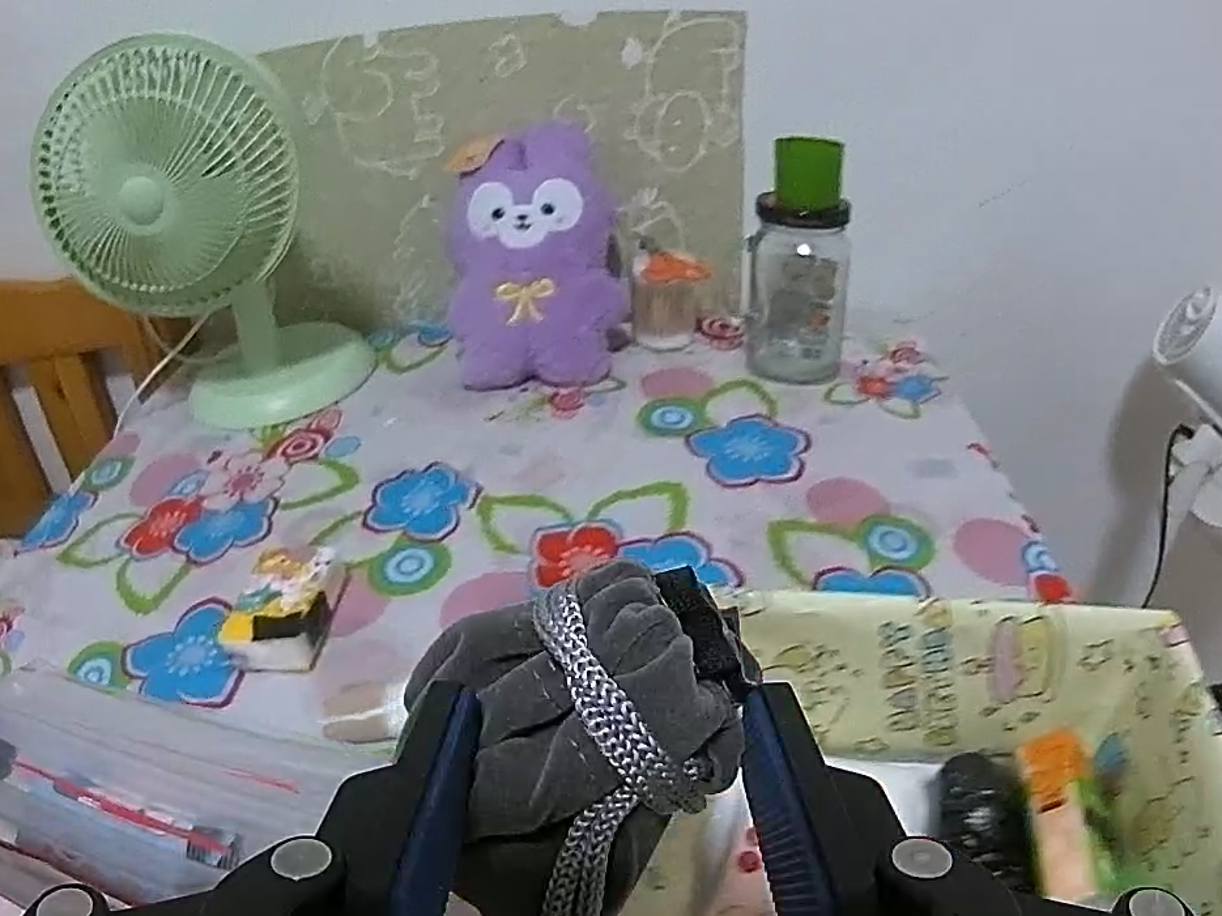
If the robot finishes with the green fan and moves on to the purple plush, is its sideways motion in the image to the left or right? Answer: right
In the camera image, is it false that the green fan isn't on the purple plush's left? Answer: yes
After applying np.flipud to the image, which would appear higher, the purple plush or the green fan? Answer: the purple plush
Sorting detections by x descending, would the yellow-green cartoon-print fabric box at (x=894, y=677) come before or after an object sitting exactly at the image centre? Answer: before
